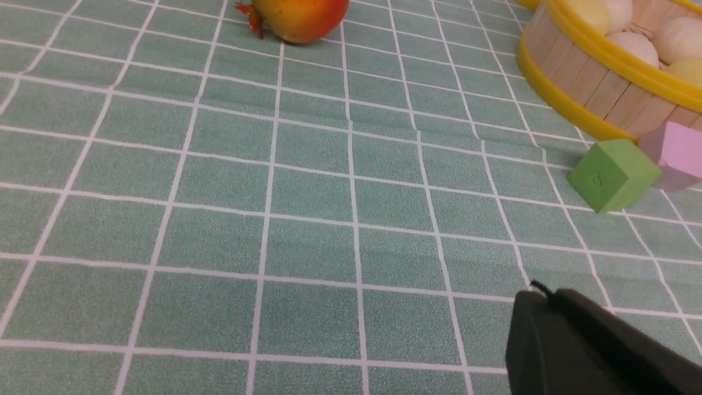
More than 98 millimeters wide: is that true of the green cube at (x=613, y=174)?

Nope

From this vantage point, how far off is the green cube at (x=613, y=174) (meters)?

0.302 meters

